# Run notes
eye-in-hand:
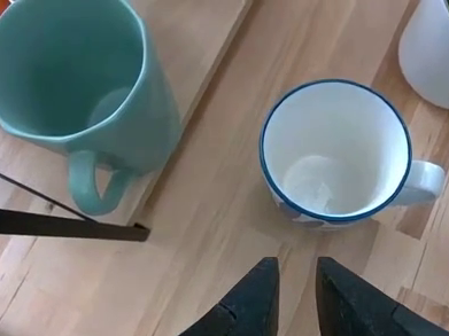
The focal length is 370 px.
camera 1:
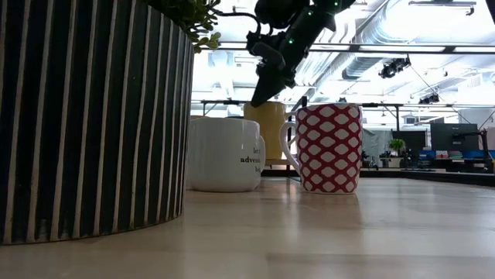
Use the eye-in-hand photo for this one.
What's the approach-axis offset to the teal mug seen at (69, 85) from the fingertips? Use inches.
6.2 inches

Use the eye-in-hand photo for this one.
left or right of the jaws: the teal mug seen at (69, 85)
Left

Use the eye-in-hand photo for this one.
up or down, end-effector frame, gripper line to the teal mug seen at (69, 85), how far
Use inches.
Up 2.0 inches

